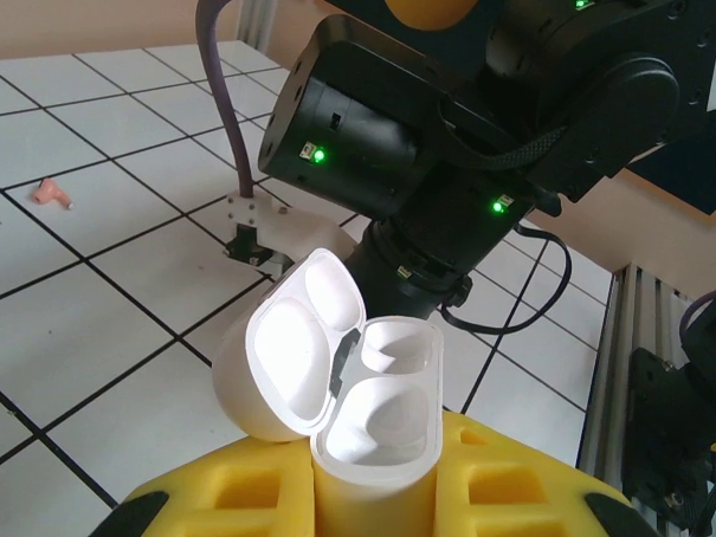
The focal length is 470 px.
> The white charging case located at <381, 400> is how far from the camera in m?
0.085 m
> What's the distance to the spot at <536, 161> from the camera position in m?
0.180 m
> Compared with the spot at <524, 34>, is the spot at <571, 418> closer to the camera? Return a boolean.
false
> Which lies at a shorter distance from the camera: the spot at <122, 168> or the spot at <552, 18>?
the spot at <552, 18>
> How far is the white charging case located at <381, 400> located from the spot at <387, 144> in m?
0.124 m
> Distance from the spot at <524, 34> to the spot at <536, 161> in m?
0.051 m
